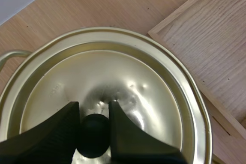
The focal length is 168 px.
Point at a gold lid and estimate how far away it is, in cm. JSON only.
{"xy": [101, 76], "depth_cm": 14.6}
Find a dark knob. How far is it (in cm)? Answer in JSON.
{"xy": [94, 136], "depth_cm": 11.4}
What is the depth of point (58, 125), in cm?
8.7
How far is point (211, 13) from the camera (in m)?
0.221
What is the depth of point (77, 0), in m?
0.239
